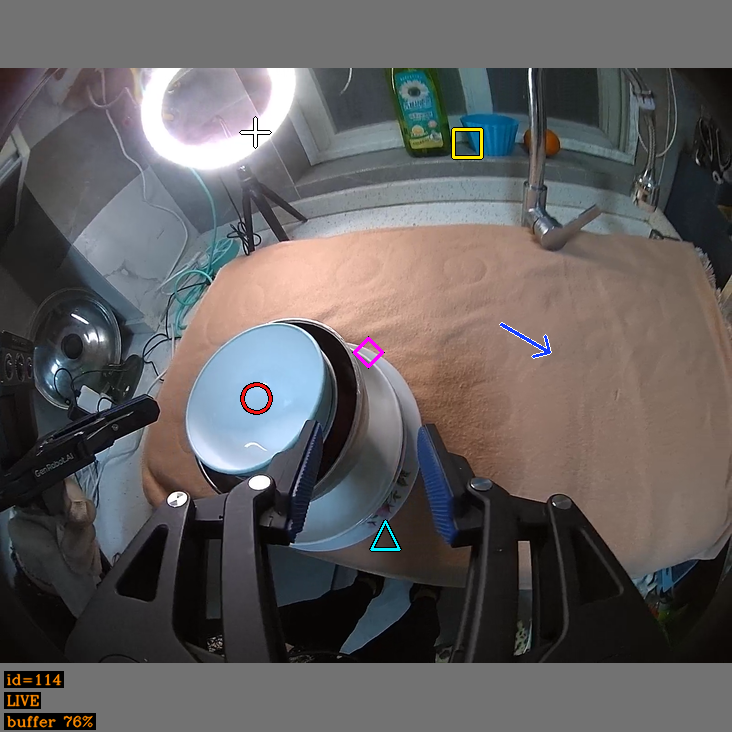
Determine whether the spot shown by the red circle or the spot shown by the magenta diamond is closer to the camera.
The spot shown by the red circle

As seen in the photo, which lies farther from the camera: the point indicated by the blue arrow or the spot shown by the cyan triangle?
The point indicated by the blue arrow

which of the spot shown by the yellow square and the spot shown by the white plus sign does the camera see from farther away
The spot shown by the yellow square

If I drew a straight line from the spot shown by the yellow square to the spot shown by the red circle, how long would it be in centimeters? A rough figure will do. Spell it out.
Fifty-seven centimetres

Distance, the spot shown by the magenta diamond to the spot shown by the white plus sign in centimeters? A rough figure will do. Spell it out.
Thirty-nine centimetres

